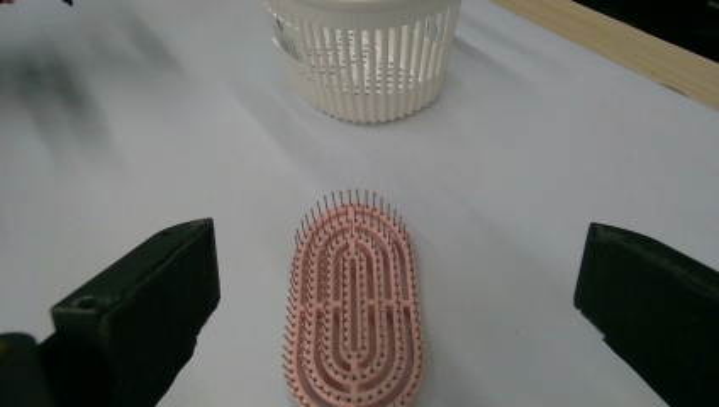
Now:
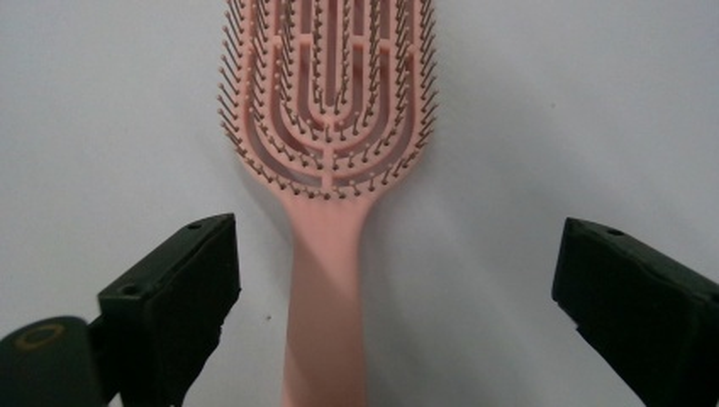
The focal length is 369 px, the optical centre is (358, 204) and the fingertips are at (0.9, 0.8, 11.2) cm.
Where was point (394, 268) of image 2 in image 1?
out of view
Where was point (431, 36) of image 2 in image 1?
[420, 293]
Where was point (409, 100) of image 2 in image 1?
[409, 341]
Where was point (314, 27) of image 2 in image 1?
[342, 296]
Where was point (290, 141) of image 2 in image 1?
[328, 380]
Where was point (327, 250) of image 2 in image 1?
out of view
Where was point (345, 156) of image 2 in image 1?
[366, 390]
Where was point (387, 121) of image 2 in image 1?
[394, 359]
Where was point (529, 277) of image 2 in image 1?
out of view
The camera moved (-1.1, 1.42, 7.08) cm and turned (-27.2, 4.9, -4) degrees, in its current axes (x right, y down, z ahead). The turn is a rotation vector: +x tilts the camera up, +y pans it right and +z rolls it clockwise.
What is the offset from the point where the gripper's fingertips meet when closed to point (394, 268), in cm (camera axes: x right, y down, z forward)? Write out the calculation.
Same point in image 1: out of view, so can't triangulate
Estimated depth ≈ 13.4 cm
Right of the camera = (x − centre x) × depth / focal length = (394 − 358) × 13.4 / 369 = 1.3 cm
Down from the camera = (y − centre y) × depth / focal length = (268 − 204) × 13.4 / 369 = 2.3 cm
Offset = (right, down, depth) − fingertips = (1.3, 2.3, 13.4) − (0.9, 0.8, 11.2) = (0.4, 1.5, 2.2) cm
Is that point where the fingertips would close? no
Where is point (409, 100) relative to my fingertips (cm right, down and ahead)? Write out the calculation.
Same point in image 1: (409, 341)
Lens distortion: small
Without the rotation = (409, 341) rotated by (27.2, -4.9, 4) degrees = (372, 161)
Disparity in y = 161 − 100 = 61 px
Pixels from centre = 161 − 204 = -43 px
Depth = (focal length × move down − pixels from centre × move ahead) / disparity = (369 × 1.42 − (-43) × 7.08) / 61 = (523.98 − (-304.44)) / 61 = 828.42 / 61 = 13.6 cm
Right of the camera = (x − centre x) × depth / focal length = (409 − 358) × 13.6 / 369 = 1.9 cm
Down from the camera = (y − centre y) × depth / focal length = (100 − 204) × 13.6 / 369 = -3.8 cm
Offset = (right, down, depth) − fingertips = (1.9, -3.8, 13.6) − (0.9, 0.8, 11.2) = (1.0, -4.6, 2.4) cm
Is that point where the fingertips would close? no
